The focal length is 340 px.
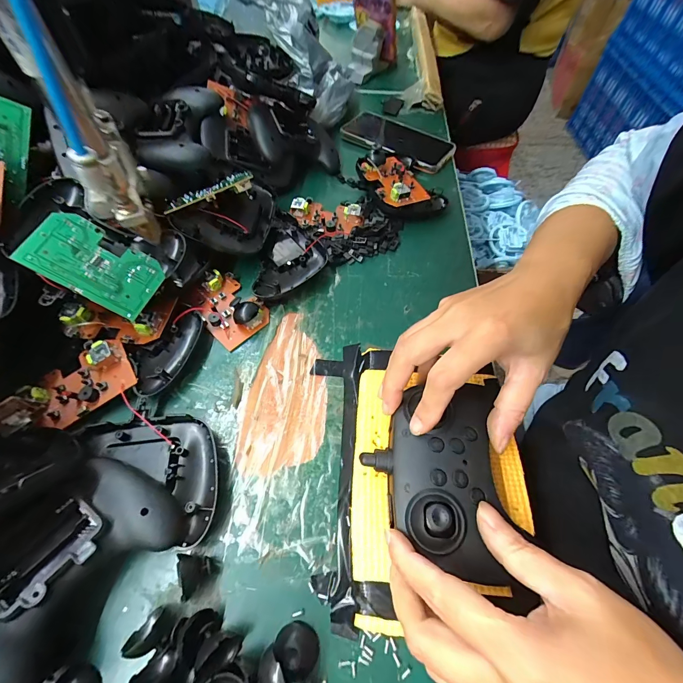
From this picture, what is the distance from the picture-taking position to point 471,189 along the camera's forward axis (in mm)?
961

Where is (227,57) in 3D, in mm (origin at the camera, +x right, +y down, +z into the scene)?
(-163, -406, 484)

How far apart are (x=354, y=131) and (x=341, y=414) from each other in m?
0.432

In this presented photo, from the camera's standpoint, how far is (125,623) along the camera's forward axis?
0.698ft

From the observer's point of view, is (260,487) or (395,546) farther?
(260,487)

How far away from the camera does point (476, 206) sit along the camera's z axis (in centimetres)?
92.0

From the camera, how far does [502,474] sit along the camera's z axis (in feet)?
0.808

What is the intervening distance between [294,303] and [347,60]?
522 mm

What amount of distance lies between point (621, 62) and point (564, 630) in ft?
2.249

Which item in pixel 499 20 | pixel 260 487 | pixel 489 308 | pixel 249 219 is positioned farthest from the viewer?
pixel 499 20

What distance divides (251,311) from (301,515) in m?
0.181

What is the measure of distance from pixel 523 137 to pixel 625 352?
6.481ft

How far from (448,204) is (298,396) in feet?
0.993

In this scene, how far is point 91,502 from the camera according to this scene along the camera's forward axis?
21.6 cm

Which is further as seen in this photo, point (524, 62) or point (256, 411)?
point (524, 62)

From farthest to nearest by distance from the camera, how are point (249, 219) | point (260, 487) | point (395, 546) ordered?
point (249, 219) → point (260, 487) → point (395, 546)

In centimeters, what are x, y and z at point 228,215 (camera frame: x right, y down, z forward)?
(-11.9, -13.3, 35.7)

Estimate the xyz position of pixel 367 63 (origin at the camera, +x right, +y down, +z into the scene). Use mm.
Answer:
(46, -484, 591)

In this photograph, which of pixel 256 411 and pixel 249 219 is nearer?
pixel 256 411

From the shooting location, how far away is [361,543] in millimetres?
223

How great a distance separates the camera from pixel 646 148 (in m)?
0.265

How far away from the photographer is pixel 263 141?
0.406 m

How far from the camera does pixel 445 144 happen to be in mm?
499
